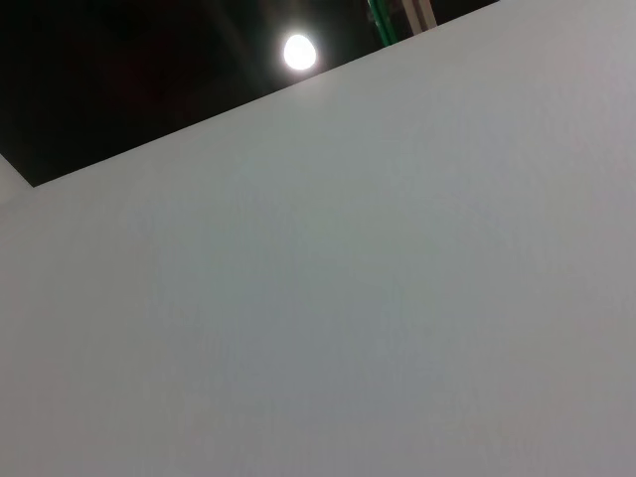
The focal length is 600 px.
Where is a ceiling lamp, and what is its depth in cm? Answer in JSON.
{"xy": [299, 52], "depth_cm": 323.0}
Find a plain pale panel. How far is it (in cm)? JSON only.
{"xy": [397, 299], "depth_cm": 68.5}
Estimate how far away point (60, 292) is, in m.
1.007
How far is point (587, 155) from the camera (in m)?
0.739
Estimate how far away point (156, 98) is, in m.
3.875
